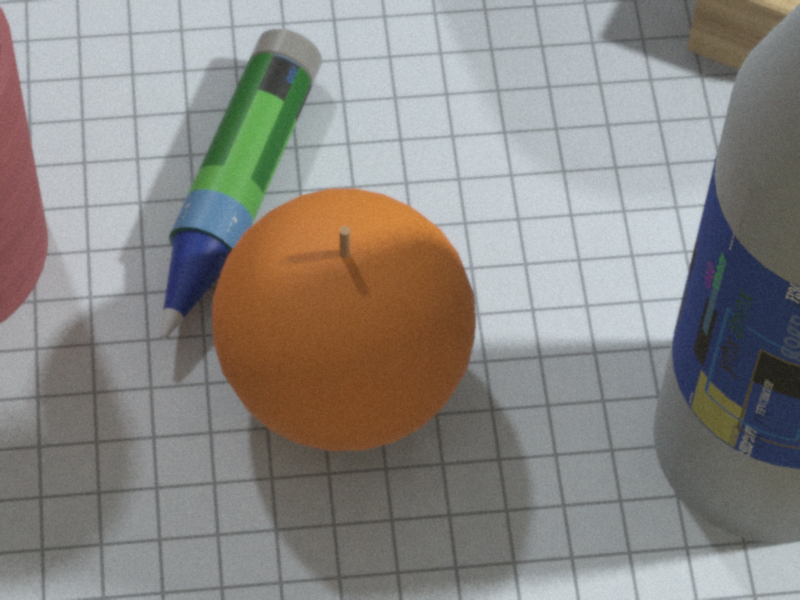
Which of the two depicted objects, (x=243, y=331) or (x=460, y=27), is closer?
(x=243, y=331)

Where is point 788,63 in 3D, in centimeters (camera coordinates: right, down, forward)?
(7.7, -4.7, 46.9)

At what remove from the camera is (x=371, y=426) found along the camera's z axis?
569mm

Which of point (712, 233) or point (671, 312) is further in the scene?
point (671, 312)

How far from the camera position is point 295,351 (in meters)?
0.56

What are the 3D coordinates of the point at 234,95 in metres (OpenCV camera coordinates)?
(-0.045, -0.056, 0.643)

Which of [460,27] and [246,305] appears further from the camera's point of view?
[460,27]

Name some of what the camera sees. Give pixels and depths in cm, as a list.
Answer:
- marker [238, 167]: 62.5 cm

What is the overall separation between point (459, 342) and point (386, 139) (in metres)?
0.10

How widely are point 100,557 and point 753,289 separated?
0.595 feet

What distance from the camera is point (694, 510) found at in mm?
595

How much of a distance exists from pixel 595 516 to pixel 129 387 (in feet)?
0.41

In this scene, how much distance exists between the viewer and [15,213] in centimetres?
59.4

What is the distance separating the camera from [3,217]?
0.59m

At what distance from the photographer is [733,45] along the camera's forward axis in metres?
0.66

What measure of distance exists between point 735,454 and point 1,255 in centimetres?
19.0

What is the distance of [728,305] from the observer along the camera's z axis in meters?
0.52

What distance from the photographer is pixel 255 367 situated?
1.855 feet
